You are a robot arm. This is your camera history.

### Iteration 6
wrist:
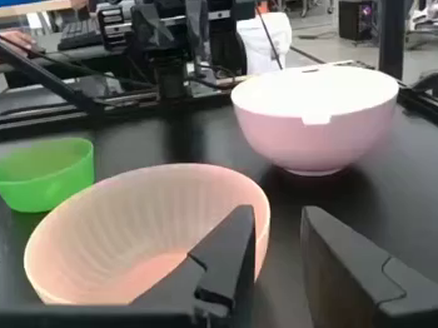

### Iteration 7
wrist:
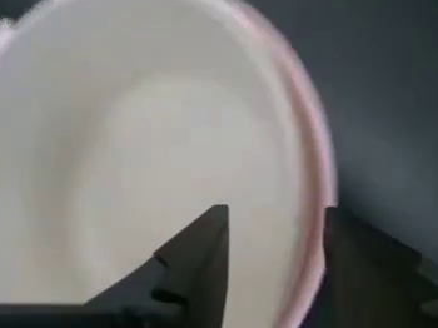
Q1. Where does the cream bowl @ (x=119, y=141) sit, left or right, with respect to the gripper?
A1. left

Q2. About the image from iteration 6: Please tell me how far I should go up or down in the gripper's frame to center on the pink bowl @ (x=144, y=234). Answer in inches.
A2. down 5.6 inches

